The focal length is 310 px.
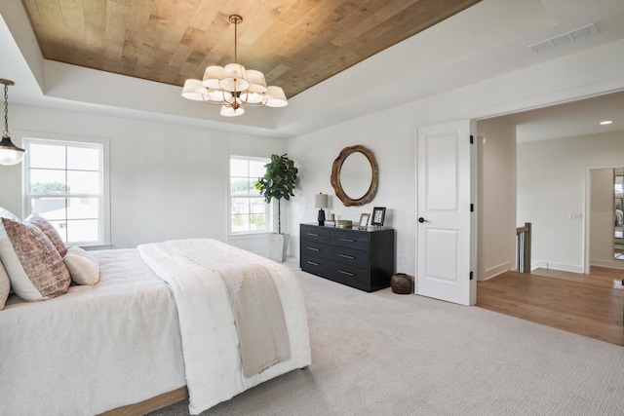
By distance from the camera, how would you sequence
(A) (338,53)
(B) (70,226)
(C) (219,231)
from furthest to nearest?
(C) (219,231) > (B) (70,226) > (A) (338,53)

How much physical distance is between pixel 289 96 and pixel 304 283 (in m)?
2.92

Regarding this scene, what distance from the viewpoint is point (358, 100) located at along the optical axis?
3.88 meters

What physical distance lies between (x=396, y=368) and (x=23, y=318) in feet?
7.07

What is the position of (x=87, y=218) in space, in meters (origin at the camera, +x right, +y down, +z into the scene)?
(-3.18, 0.15, 4.33)

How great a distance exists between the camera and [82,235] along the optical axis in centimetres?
430

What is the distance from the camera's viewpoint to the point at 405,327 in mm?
2828

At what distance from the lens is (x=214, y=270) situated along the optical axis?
77.5 inches

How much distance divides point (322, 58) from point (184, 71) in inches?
70.2

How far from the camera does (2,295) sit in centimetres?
145

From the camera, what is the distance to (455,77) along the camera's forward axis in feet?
10.3

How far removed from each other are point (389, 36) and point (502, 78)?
122 centimetres

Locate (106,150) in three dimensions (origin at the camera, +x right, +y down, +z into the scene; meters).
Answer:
(-2.92, -0.82, 4.35)

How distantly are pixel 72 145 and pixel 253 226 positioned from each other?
118 inches

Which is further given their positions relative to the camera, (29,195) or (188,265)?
(29,195)

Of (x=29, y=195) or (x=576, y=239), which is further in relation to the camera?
(x=576, y=239)

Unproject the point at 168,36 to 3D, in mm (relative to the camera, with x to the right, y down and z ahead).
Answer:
(-1433, -1709, 3047)

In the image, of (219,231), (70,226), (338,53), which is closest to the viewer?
(338,53)

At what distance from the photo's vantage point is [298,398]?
1842 millimetres

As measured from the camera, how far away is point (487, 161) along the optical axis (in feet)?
15.4

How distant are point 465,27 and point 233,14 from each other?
204cm

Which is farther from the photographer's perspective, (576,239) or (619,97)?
(576,239)

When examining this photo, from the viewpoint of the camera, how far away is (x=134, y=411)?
1621 millimetres
